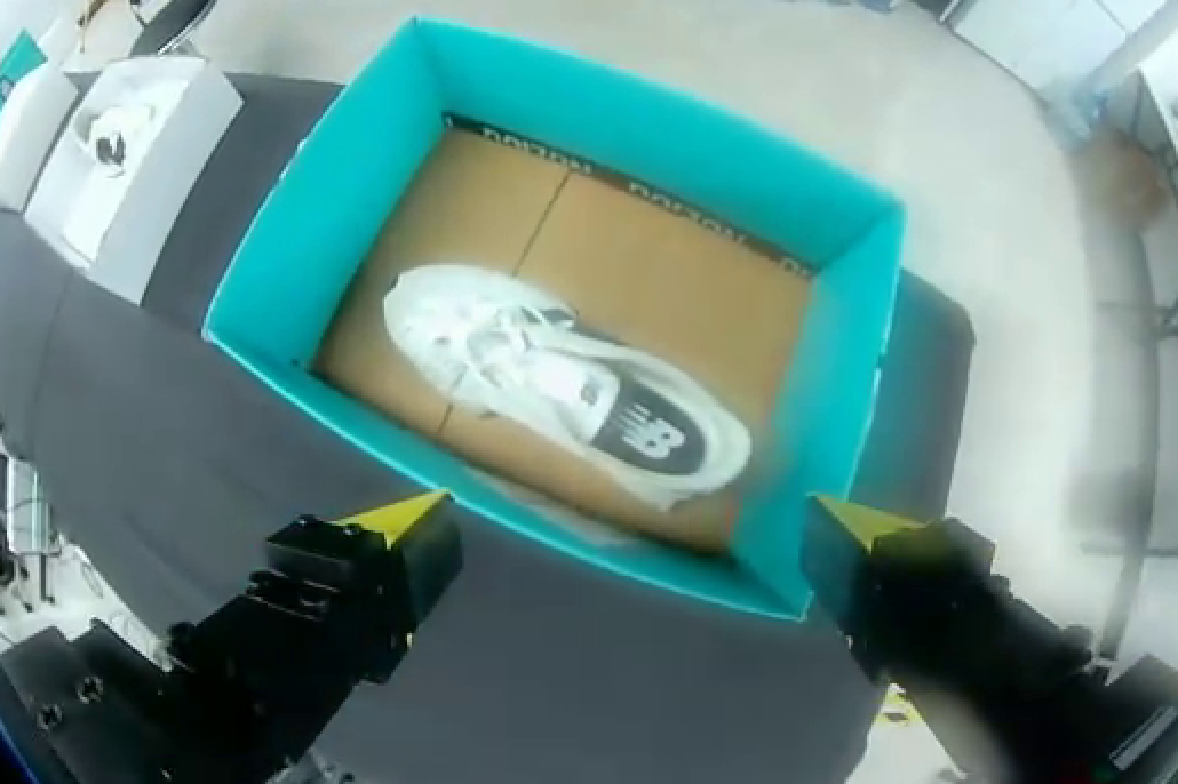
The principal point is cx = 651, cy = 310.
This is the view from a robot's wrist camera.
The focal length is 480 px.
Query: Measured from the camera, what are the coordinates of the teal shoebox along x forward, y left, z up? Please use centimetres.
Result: (35.1, -7.5, 11.5)
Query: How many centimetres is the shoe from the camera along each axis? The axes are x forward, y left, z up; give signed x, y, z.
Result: (30.9, 9.5, -1.3)
